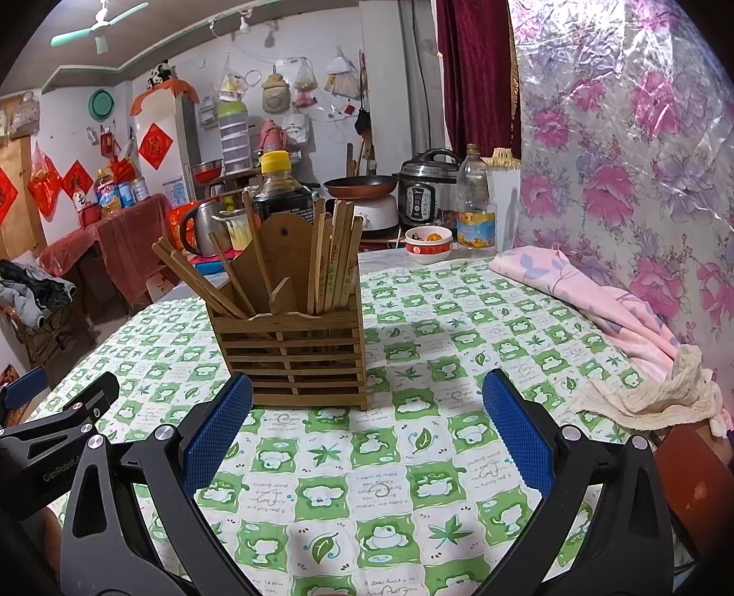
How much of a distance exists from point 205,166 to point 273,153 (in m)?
1.991

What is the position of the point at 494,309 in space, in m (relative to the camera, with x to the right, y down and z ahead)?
(0.207, 0.026, 0.428)

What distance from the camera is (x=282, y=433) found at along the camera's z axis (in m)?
0.250

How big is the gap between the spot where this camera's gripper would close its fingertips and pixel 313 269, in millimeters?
99

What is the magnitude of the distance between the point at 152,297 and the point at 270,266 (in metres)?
1.982

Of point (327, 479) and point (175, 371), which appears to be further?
point (175, 371)

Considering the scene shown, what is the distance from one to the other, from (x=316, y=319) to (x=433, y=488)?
17.3 cm

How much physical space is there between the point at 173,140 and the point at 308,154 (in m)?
1.225

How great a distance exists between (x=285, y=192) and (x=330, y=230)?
14.4 cm

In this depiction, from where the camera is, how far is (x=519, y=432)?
7.1 centimetres

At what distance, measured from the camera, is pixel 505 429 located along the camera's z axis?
8.0 centimetres

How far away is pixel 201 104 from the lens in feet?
5.881

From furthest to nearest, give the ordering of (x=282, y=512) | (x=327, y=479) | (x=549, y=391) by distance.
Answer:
(x=549, y=391) → (x=327, y=479) → (x=282, y=512)

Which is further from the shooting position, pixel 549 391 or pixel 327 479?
pixel 549 391

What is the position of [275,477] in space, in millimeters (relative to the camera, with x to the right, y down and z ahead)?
(-81, 161, 200)

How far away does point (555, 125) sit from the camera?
1.295 feet

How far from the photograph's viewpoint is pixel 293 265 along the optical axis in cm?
27.8

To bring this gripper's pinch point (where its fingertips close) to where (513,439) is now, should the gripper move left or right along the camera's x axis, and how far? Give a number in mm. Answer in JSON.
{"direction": "right", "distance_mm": 46}

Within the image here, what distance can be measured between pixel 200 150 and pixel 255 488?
278.1 cm

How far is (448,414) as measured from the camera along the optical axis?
0.829 ft

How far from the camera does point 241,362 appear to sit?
0.856 ft

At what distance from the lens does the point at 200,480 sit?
5.5 cm

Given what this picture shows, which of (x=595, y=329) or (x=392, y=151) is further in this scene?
(x=392, y=151)

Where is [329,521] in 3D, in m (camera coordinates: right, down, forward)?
(-0.029, 0.173, 0.161)

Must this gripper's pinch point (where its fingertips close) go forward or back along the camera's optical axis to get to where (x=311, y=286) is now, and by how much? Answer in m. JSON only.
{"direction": "forward", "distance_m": 0.088}

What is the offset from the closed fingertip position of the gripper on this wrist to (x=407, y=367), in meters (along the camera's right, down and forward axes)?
(0.047, 0.052, 0.198)

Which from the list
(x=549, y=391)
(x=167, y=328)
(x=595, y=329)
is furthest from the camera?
(x=167, y=328)
